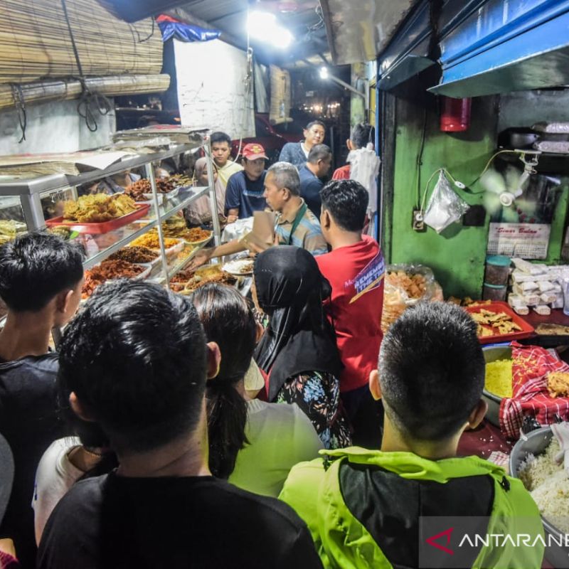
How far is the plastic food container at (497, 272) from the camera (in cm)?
422.3
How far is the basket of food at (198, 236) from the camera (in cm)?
455.5
